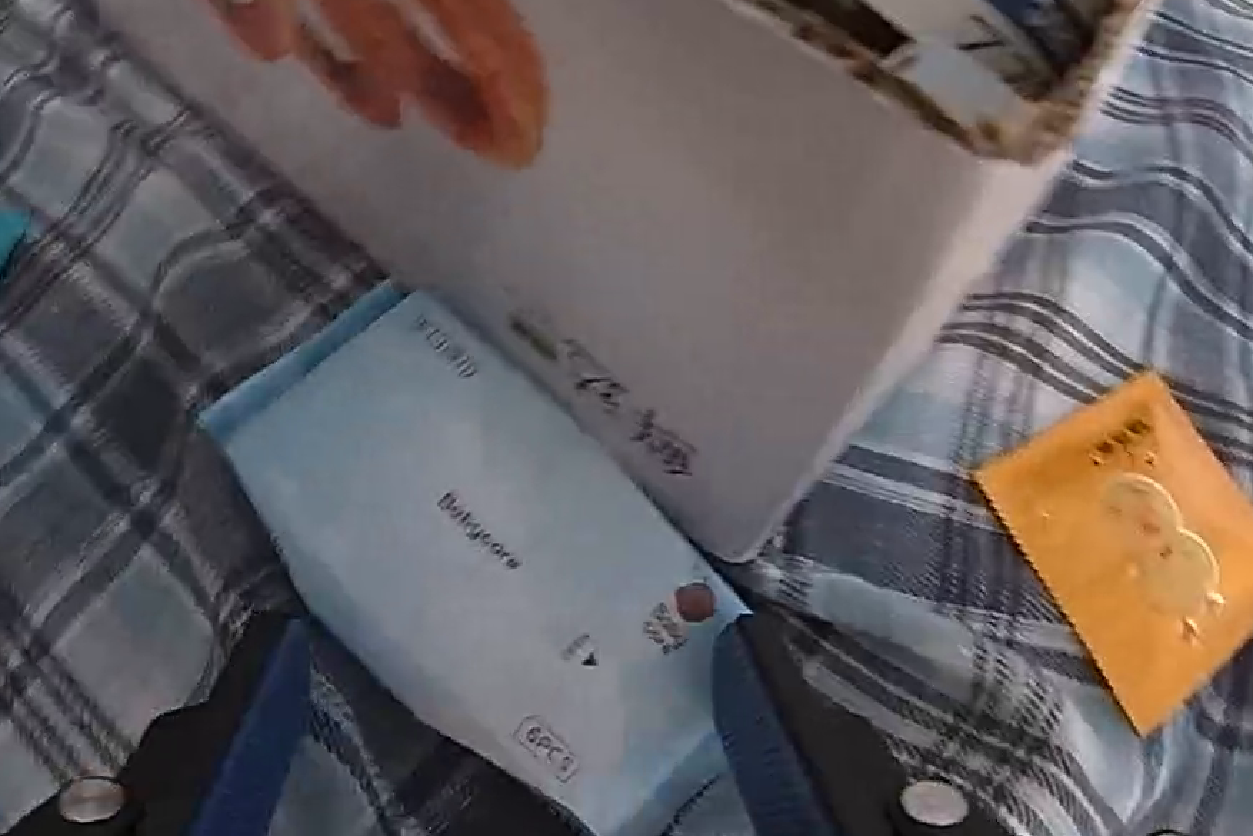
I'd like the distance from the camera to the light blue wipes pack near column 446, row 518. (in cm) ~12.4 cm
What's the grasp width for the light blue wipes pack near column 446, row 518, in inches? ~1.8 in
